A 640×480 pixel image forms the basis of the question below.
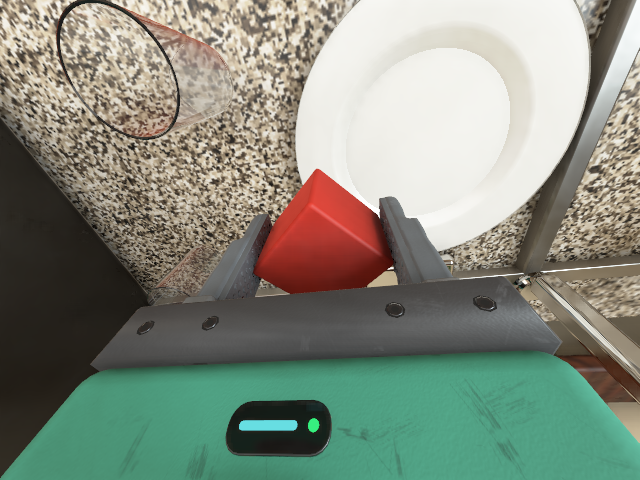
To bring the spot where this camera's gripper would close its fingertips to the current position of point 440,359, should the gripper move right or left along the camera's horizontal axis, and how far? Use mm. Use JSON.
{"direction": "right", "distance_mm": 21}

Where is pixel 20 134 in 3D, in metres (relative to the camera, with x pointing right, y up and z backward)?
(-0.359, 0.126, -0.277)

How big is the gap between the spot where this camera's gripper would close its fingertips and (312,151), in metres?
0.132

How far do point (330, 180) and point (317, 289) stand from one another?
6.1 centimetres

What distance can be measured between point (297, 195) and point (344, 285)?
58 mm

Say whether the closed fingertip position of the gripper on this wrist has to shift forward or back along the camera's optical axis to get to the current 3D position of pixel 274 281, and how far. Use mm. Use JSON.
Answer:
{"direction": "back", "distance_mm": 35}

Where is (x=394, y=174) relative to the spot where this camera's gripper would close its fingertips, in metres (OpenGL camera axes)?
(0.085, 0.064, -0.122)

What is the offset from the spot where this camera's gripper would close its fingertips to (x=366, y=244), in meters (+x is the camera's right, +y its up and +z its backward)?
(0.018, -0.016, 0.050)

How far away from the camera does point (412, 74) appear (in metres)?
0.220

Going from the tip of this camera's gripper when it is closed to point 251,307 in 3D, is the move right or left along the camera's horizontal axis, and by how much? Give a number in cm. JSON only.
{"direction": "left", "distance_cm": 2.3}

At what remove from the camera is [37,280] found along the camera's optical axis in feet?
0.893

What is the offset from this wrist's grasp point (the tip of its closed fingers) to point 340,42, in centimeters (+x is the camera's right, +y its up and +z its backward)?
(1.5, 15.8, -4.9)

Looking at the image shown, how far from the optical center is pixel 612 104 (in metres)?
0.214

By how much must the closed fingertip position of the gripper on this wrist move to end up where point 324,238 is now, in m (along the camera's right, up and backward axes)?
(-0.001, -0.013, 0.051)

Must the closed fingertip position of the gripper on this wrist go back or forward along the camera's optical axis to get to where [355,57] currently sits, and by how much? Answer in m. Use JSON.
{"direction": "forward", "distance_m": 0.055}

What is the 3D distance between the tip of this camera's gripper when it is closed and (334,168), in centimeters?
13.2

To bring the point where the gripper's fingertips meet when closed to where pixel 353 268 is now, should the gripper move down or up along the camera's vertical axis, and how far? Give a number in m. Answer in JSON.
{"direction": "down", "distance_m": 0.027}

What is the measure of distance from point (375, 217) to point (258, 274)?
0.245 feet

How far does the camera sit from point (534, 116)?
225mm

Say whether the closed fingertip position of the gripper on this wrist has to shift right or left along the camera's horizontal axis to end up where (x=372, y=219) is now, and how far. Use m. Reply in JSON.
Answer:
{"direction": "right", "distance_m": 0.027}
